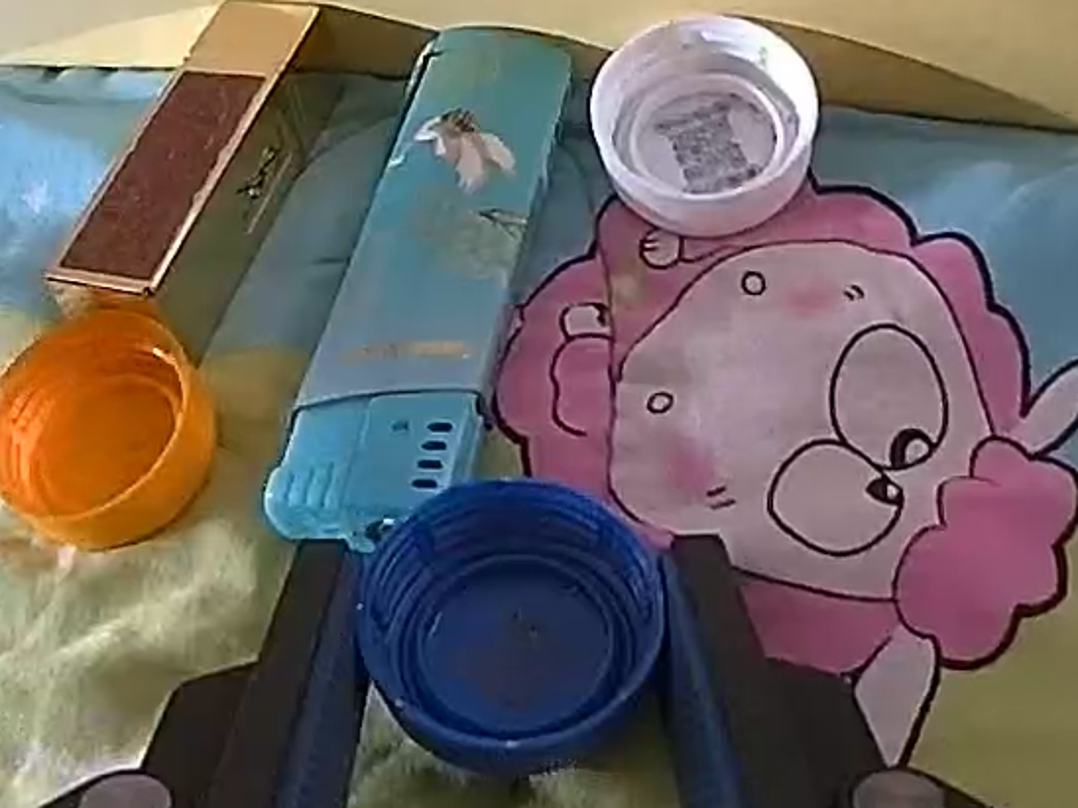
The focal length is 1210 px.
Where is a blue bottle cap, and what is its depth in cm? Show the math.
Location: (512, 604)
Edge pixels: (403, 724), (620, 519)
Size in the image = sqrt((620 - 403)^2 + (724 - 519)^2) = 299 px
Actual size: about 3.0 cm
Distance from the camera = focal length * actual size / size in the image = 1210 * 3.0 / 299 = 12.1 cm
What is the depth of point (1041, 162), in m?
0.162
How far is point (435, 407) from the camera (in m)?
0.138
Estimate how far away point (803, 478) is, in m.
0.136
